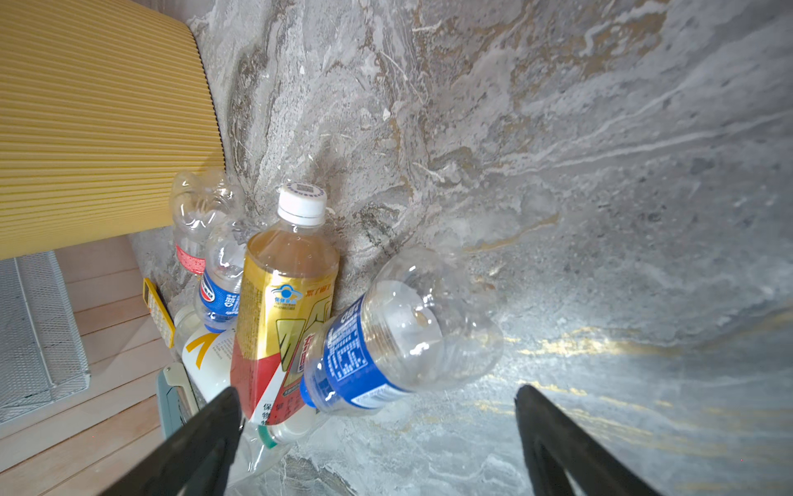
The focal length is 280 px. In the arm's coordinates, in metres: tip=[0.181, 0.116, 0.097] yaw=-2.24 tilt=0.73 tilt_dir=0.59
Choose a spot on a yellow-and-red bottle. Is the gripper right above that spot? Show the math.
Yellow-and-red bottle: pixel (278, 300)
Going straight down, the gripper lands at: (467, 308)
Error right in the image ≈ -0.100 m
Error up in the image ≈ -0.005 m (measured parallel to the ground, though from here the point appears above the landing spot)
Image right, in the arm's axes = (cos(yaw), sin(yaw)) = (cos(-2.24), sin(-2.24)) = (-0.620, -0.784)
Image up, in the arm's axes = (-sin(yaw), cos(yaw)) = (0.784, -0.620)
Move = error right · image right + error up · image up = -0.100 · (-0.620, -0.784) + (-0.005) · (0.784, -0.620) = (0.058, 0.082) m
New position = tip + move = (0.181, 0.116) + (0.058, 0.082) = (0.239, 0.198) m
Distance to move = √(0.058² + 0.082²) = 0.100 m
Lined up (within 0.02 m)? 0.100 ≥ 0.02, so no
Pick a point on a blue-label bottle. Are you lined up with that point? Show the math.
Blue-label bottle: pixel (386, 339)
Going straight down, the gripper lands at: (467, 308)
Error right in the image ≈ -0.024 m
Error up in the image ≈ -0.006 m
Image right, in the arm's axes = (cos(yaw), sin(yaw)) = (cos(-2.24), sin(-2.24)) = (-0.620, -0.784)
Image up, in the arm's axes = (-sin(yaw), cos(yaw)) = (0.784, -0.620)
Move = error right · image right + error up · image up = -0.024 · (-0.620, -0.784) + (-0.006) · (0.784, -0.620) = (0.010, 0.023) m
New position = tip + move = (0.181, 0.116) + (0.010, 0.023) = (0.191, 0.139) m
Distance to move = √(0.010² + 0.023²) = 0.025 m
Lined up (within 0.02 m)? 0.025 ≥ 0.02, so no
